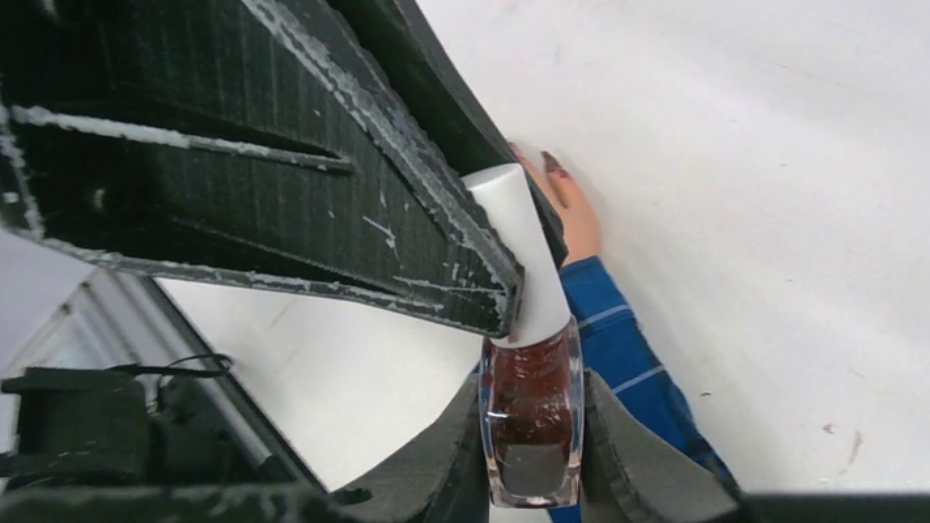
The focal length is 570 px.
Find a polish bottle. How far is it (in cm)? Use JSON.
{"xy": [531, 362], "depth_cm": 11.4}
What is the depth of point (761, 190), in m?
0.379
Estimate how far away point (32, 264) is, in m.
0.562
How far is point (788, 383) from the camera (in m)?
0.328
